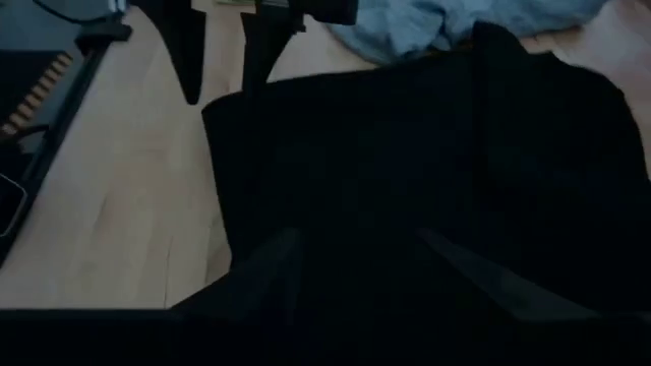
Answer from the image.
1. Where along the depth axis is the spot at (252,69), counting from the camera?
23.6 centimeters
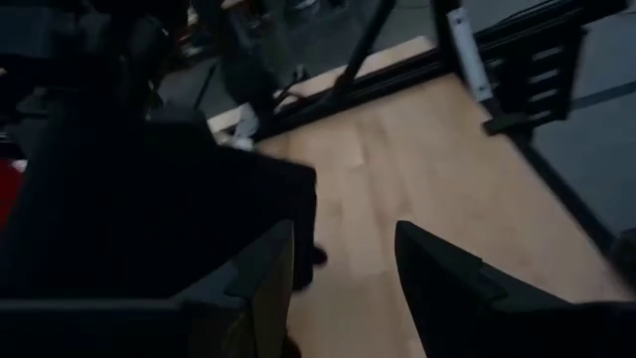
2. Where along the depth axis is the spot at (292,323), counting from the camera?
37.5 centimeters
